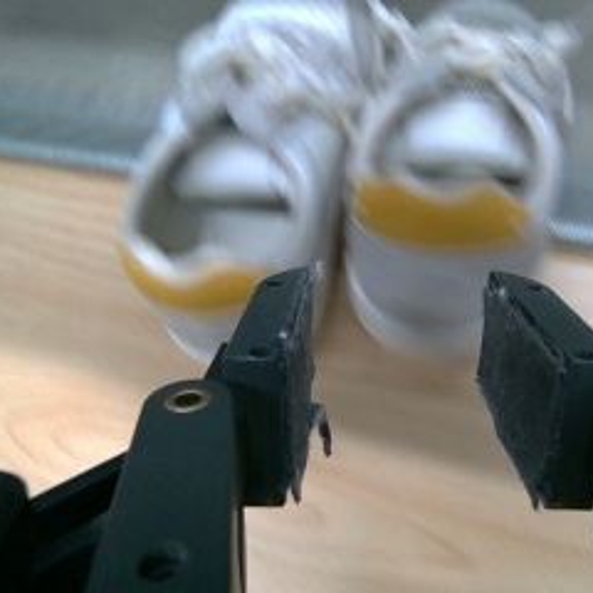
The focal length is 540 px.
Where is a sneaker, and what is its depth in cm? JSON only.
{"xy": [455, 169], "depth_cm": 15.7}
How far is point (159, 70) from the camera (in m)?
0.26
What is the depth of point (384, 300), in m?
0.16
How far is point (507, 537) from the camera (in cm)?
17.3
